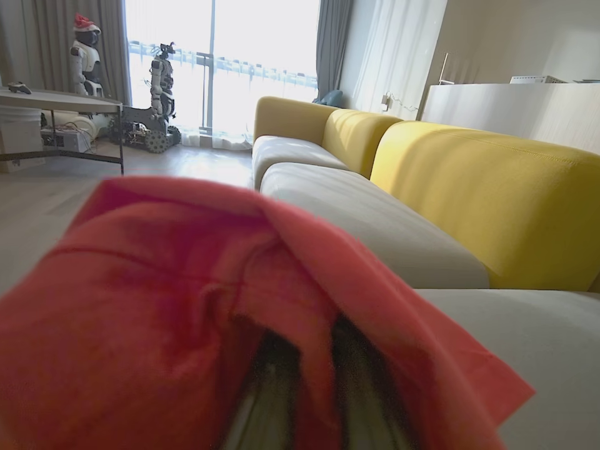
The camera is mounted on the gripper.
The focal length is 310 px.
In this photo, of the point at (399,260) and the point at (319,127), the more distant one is the point at (319,127).
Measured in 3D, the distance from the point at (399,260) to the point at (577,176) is 0.46m.
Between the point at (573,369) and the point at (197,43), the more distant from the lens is the point at (197,43).
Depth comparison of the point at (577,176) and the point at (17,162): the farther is the point at (17,162).
